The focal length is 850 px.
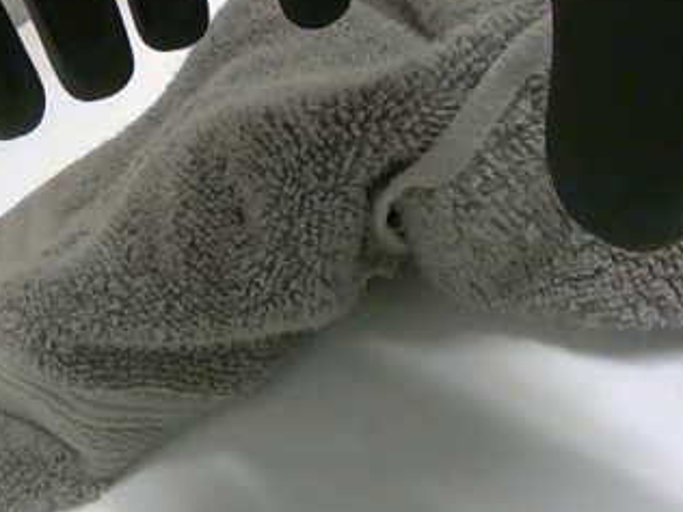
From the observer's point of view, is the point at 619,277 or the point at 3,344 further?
the point at 3,344

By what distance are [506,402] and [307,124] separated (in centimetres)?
7.9

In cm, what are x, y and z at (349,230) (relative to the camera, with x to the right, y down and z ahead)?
(0.1, -0.6, 20.0)

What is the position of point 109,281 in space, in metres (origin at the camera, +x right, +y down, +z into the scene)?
(-0.058, 0.006, 0.210)

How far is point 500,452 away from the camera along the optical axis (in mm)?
194

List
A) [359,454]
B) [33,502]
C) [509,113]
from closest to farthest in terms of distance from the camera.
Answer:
[509,113] → [359,454] → [33,502]

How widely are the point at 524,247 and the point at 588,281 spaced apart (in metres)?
0.016

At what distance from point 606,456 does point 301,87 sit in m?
0.101

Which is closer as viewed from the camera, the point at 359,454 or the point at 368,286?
the point at 359,454

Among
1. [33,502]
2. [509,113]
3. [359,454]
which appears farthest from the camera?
[33,502]

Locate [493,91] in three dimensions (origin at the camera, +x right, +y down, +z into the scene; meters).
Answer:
(0.032, -0.035, 0.180)

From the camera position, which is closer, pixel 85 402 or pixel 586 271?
pixel 586 271

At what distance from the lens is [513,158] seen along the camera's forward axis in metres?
0.183

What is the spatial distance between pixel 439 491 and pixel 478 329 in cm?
4.4

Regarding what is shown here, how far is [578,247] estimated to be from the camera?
0.624ft

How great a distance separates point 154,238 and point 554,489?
106mm

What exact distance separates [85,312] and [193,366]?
0.032m

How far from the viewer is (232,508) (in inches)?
8.50

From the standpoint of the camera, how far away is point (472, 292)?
20.8 centimetres

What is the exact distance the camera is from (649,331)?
0.651 ft

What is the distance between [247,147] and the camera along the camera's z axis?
19.1 cm

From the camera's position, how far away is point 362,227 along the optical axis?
0.203 m

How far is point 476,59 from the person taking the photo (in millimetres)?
183
